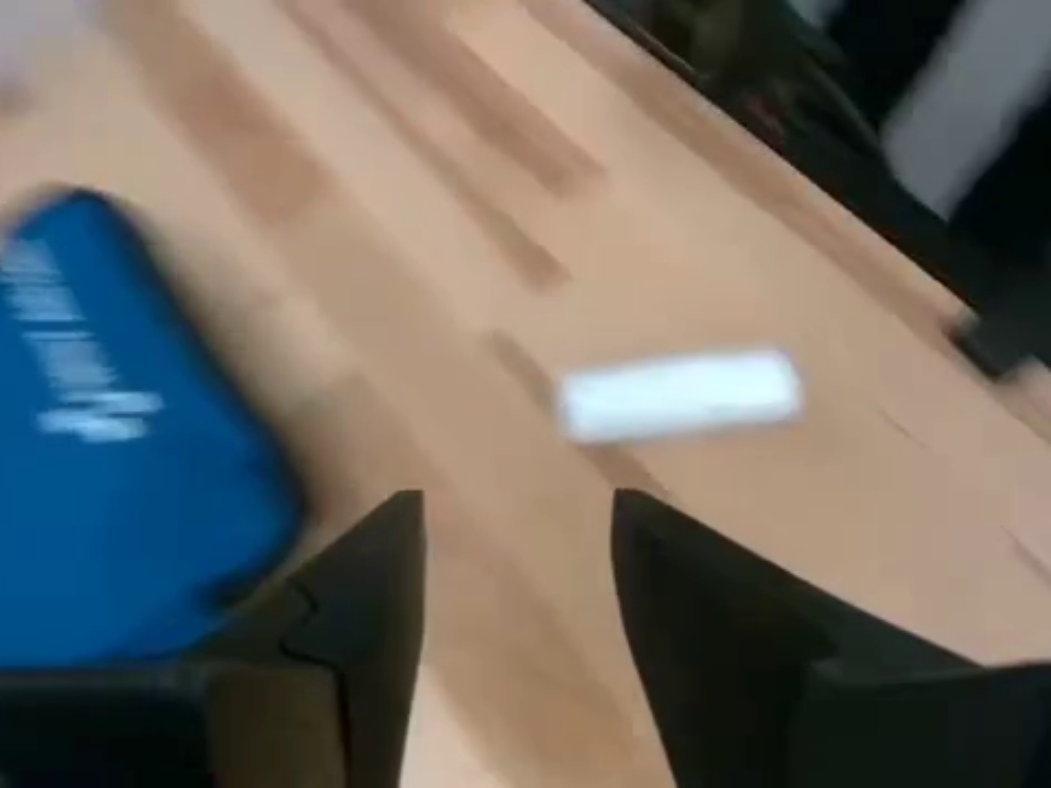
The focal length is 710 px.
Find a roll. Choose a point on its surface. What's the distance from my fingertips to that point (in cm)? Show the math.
Where the fingertips would meet: pixel (528, 525), depth ≈ 11.0 cm
Roll: pixel (677, 395), depth ≈ 24.3 cm
Ahead = object depth - fingertip depth = 24.3 - 11.0 = 13.3 cm
Right of the fingertips ≈ 6.4 cm
Down from the fingertips ≈ -2.1 cm
Total distance = sqrt(ahead^2 + right^2 + down^2) = sqrt(13.3^2 + 6.4^2 + (-2.1)^2) = 14.9 cm
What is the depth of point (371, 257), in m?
0.304
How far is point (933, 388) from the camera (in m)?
0.253
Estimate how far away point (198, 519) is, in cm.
21.1
